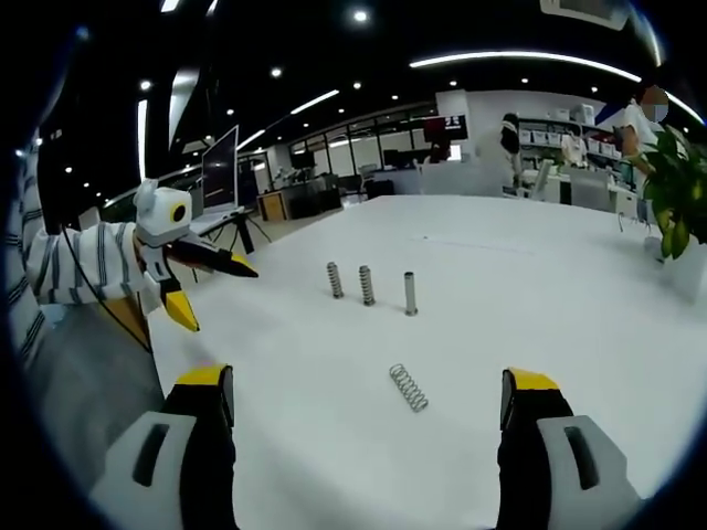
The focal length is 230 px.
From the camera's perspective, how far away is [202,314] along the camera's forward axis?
380mm

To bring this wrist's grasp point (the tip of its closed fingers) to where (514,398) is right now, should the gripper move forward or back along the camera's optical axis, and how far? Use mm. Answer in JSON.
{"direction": "back", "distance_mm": 57}

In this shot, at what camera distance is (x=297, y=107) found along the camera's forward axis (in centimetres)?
411.1

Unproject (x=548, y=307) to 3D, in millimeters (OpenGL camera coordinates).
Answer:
(254, -52, -245)

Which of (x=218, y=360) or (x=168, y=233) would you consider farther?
(x=218, y=360)

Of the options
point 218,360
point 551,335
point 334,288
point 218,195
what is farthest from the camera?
point 218,195

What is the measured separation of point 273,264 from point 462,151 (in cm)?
326.4

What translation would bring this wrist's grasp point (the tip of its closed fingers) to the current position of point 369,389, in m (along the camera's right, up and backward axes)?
(0.002, -0.053, -0.079)

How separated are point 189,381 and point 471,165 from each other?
135.5 cm

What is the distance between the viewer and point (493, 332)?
0.775ft

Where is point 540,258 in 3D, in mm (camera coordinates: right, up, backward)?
(346, 21, -361)

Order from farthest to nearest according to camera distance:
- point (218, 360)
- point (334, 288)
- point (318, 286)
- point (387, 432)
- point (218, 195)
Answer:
point (218, 195) > point (318, 286) > point (334, 288) > point (218, 360) > point (387, 432)

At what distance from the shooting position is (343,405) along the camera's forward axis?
0.625 feet

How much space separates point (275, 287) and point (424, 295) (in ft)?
0.923

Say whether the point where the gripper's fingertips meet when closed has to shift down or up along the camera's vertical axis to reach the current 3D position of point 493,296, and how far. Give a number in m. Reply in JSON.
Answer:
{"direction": "up", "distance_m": 0.024}

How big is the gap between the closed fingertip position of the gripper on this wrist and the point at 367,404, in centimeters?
8.8

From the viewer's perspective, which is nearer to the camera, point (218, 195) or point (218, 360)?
point (218, 360)

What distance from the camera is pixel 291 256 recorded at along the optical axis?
58.3cm

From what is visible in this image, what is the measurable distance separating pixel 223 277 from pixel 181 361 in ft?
1.052

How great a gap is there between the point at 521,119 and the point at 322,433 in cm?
595.9

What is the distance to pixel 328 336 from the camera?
287 millimetres

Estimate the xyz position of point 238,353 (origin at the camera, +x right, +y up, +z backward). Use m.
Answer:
(-0.169, -0.114, -0.271)

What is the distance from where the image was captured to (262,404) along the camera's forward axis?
0.196 meters

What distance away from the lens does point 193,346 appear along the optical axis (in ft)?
0.953

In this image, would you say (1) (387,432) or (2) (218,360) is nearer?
(1) (387,432)

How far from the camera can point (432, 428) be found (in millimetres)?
154

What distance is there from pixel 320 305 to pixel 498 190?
45.39 inches
